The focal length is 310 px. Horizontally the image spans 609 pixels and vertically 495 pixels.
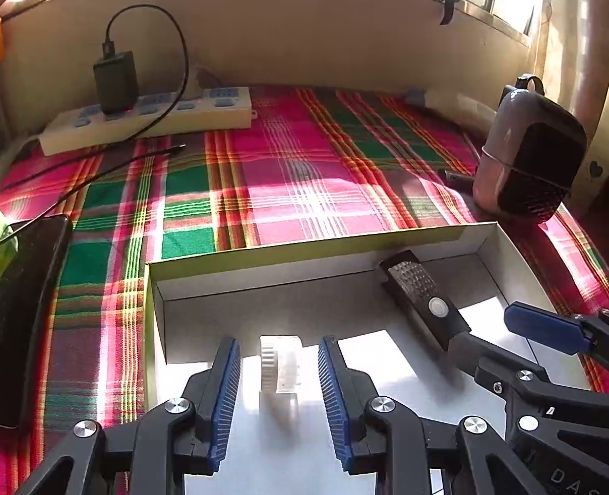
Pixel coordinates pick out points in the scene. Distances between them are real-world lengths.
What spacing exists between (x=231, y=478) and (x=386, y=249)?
6.06 inches

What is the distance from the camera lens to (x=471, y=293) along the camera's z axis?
20.2cm

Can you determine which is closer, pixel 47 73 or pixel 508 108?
pixel 508 108

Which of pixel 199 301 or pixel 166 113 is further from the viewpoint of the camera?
pixel 166 113

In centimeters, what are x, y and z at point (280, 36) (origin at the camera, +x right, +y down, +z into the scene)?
(-2.7, -30.4, 37.1)

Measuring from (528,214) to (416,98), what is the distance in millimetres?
265

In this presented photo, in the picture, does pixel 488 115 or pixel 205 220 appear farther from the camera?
pixel 488 115

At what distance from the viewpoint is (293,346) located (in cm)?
13.3

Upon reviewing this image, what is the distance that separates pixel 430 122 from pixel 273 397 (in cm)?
43.8

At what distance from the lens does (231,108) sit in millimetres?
299

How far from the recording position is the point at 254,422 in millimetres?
130

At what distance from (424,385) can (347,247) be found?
0.092 m

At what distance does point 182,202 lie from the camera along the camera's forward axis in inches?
8.88

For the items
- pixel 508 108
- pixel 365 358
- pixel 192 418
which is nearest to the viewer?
pixel 192 418

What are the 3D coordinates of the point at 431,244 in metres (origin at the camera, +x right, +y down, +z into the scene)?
(0.087, -0.003, 0.200)

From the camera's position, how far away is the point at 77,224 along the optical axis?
0.196 metres

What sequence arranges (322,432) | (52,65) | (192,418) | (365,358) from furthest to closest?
(52,65), (365,358), (322,432), (192,418)

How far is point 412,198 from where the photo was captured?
0.889 feet

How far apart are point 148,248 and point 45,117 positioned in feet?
1.229

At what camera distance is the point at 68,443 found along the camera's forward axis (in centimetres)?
4.8

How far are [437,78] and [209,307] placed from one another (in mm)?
537

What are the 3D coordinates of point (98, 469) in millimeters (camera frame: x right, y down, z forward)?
(-47, 52, 46)

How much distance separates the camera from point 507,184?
240 millimetres
